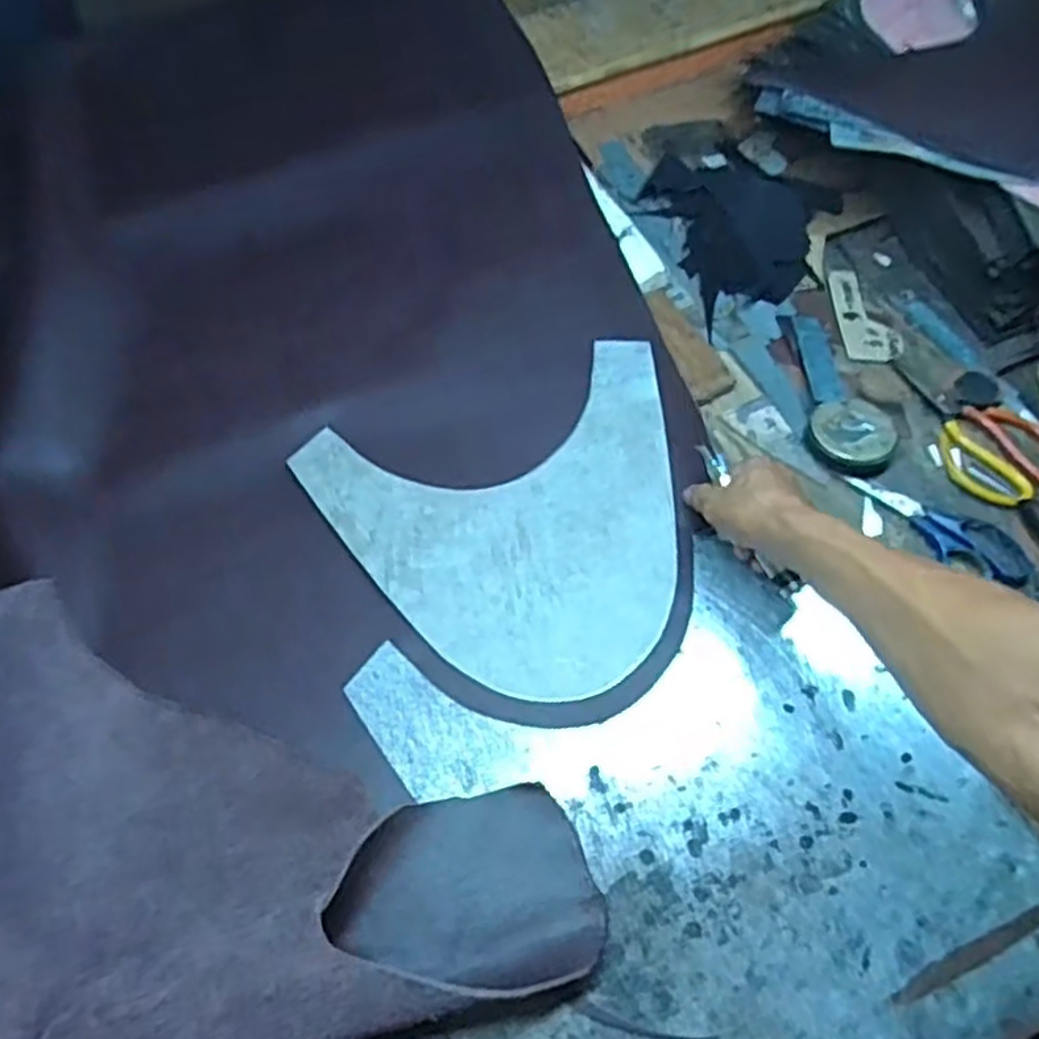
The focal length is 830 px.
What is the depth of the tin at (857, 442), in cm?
75.6
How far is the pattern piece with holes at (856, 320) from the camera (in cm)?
85.2
